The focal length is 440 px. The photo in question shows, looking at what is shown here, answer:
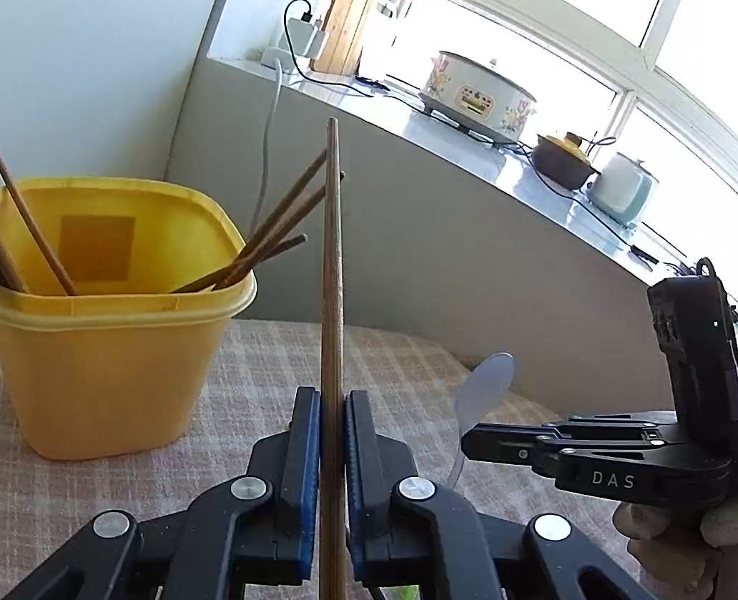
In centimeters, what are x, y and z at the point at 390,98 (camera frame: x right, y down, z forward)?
(4.9, -41.0, 83.2)

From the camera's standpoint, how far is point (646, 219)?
1.123 metres

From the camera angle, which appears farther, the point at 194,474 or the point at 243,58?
the point at 243,58

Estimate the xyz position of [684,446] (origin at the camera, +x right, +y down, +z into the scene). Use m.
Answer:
(0.145, 0.066, 0.154)

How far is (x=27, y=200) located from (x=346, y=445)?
22.4 cm

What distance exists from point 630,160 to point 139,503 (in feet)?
3.639

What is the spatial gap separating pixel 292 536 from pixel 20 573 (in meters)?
0.210

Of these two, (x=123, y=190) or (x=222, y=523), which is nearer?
(x=222, y=523)

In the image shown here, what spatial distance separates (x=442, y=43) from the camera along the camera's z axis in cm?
106.8

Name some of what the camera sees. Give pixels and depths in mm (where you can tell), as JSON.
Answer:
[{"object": "yellow container", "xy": [99, 369], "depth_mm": 171}, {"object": "wooden chopstick", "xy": [331, 297]}]

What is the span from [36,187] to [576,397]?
2.039 feet

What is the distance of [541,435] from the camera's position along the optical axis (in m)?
0.221

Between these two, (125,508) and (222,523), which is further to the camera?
(125,508)

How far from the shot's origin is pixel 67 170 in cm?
35.8

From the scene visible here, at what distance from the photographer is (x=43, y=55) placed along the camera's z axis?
0.818 ft

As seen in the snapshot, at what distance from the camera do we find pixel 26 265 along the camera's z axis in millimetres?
201

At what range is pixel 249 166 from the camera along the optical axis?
511 mm

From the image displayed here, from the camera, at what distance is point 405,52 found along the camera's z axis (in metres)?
1.101
